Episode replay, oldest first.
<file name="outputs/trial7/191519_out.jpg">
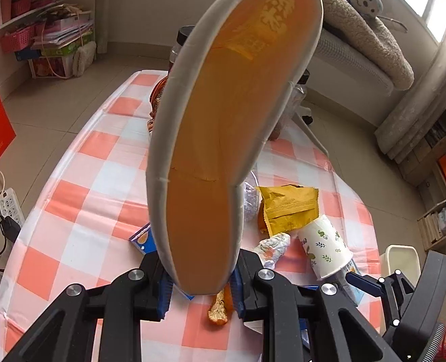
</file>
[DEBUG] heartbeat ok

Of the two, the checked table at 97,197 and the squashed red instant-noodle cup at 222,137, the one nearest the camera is the squashed red instant-noodle cup.
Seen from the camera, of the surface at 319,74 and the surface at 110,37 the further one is the surface at 319,74.
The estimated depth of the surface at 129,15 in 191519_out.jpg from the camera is eighty-two centimetres.
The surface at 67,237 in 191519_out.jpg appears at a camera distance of twenty centimetres.
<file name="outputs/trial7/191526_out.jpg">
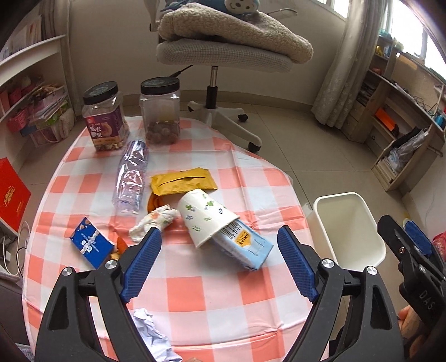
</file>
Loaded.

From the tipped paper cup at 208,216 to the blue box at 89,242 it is twenty-one centimetres.
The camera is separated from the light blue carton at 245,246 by twenty-four centimetres.
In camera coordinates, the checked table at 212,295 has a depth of twenty-two centimetres.
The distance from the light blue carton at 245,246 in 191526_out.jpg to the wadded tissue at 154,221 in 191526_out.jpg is fourteen centimetres.
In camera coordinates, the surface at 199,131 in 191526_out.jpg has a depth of forty-seven centimetres.
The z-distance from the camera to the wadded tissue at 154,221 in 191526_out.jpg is twenty-five centimetres.
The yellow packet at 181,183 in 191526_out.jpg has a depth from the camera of thirty-two centimetres.
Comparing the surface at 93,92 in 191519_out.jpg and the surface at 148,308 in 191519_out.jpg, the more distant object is the surface at 93,92 in 191519_out.jpg.
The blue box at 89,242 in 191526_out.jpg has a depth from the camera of twenty-two centimetres.
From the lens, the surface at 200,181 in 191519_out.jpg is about six centimetres away.
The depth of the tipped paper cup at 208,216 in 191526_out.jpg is twenty-five centimetres.
